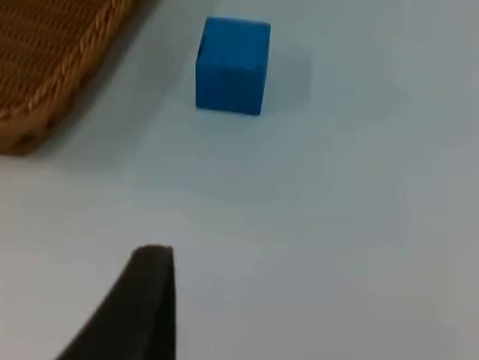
required jaw opening for the blue cube seen at (233, 65): 0.05 metres
the blue cube seen at (233, 65) depth value: 0.49 metres
